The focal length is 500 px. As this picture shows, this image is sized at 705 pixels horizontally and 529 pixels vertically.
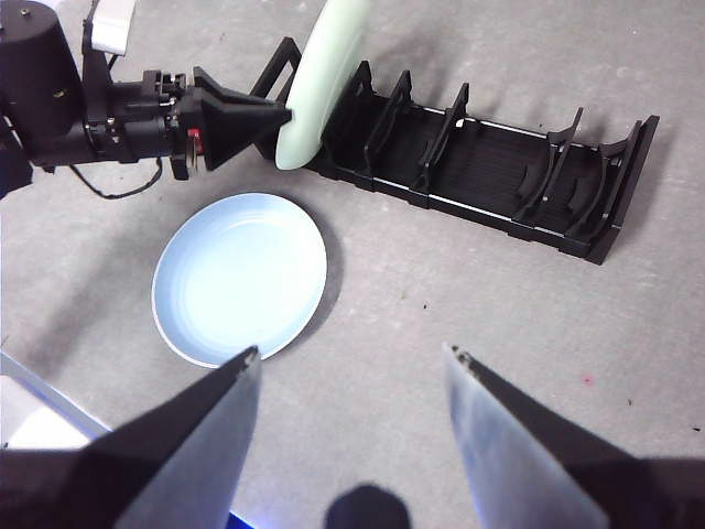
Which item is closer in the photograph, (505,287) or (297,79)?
(297,79)

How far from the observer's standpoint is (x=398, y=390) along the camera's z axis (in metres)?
0.475

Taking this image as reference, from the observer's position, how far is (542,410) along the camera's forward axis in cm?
9.7

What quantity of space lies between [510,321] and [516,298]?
0.024 metres

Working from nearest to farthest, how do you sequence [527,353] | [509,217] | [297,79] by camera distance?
1. [297,79]
2. [527,353]
3. [509,217]

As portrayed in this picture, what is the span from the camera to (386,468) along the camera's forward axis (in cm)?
45.2

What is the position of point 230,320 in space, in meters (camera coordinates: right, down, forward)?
(-0.141, 0.062, 0.537)

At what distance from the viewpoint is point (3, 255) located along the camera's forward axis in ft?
2.114

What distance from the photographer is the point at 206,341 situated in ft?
1.725

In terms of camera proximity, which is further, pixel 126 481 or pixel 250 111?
pixel 250 111

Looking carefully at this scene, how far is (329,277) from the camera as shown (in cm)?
53.6

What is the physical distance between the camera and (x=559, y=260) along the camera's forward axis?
48.8cm

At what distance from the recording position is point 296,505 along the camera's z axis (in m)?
0.456

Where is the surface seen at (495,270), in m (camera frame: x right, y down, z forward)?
(0.134, 0.008, 0.498)

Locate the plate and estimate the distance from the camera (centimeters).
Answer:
(318, 76), 42.2 centimeters

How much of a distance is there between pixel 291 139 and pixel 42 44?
0.197 metres

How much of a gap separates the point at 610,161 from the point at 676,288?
132mm

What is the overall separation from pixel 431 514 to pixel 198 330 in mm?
294
